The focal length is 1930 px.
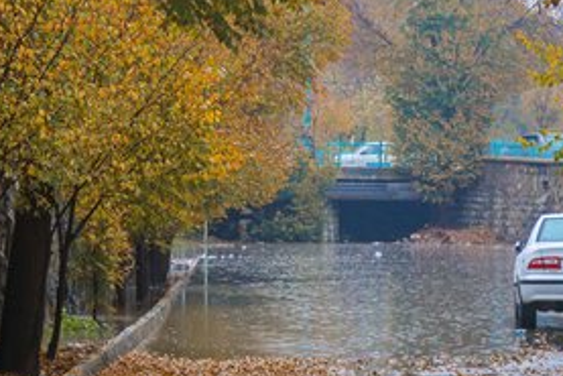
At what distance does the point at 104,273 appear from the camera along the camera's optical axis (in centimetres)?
2845

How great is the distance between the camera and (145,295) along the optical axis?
114ft

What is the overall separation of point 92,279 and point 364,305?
7.68 meters

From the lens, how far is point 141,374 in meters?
20.7

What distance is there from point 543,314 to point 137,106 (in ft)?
49.8

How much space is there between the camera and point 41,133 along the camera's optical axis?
48.1 feet

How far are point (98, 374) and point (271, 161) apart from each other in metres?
25.7

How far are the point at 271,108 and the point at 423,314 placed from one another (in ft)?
40.9

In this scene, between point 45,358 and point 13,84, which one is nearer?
point 13,84

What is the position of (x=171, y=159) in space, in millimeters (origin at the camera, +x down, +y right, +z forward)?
(-293, -1135, 20011)

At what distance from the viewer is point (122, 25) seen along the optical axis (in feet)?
59.1

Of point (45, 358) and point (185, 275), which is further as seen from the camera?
point (185, 275)

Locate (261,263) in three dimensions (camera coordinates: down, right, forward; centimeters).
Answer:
(226, -61, 5800)

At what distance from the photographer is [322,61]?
145ft

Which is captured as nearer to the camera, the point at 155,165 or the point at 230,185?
the point at 155,165

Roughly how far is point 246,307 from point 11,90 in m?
20.3

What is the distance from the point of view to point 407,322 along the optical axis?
98.6 feet

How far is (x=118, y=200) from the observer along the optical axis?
852 inches

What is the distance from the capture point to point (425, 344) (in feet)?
83.0

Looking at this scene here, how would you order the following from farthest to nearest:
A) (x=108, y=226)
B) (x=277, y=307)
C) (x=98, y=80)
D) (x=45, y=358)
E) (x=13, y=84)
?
1. (x=277, y=307)
2. (x=108, y=226)
3. (x=45, y=358)
4. (x=98, y=80)
5. (x=13, y=84)

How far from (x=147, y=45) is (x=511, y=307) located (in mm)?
17021

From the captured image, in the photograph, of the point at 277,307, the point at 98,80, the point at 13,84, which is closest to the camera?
the point at 13,84

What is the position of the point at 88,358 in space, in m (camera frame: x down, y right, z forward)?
(1.87, -2.12, 21.15)
